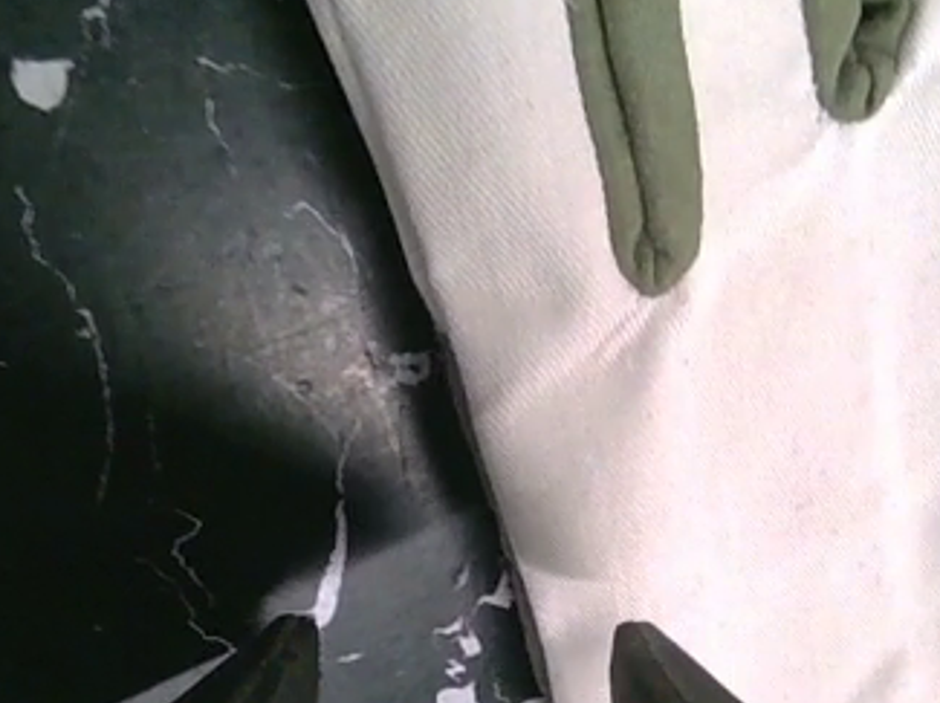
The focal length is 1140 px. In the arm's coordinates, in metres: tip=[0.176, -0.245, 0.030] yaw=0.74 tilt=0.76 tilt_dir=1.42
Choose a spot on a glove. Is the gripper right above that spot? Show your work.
Glove: at (843, 151)
Spot straight below the gripper: (383, 584)
Gap right in the image ≈ 0.071 m
Gap up in the image ≈ 0.057 m
Image right, in the arm's axes = (cos(yaw), sin(yaw)) = (cos(0.74), sin(0.74)) = (0.738, 0.674)
Image up, in the arm's axes = (-sin(yaw), cos(yaw)) = (-0.674, 0.738)
Move = gap right * image right + gap up * image up = 0.071 * (0.738, 0.674) + 0.057 * (-0.674, 0.738) = (0.014, 0.090) m
Target = tip + move = (0.176, -0.245) + (0.014, 0.090) = (0.190, -0.155) m
Length of the move = sqrt(0.014^2 + 0.090^2) = 0.091 m
Lined up (within 0.02 m)? 0.091 >= 0.02, so no
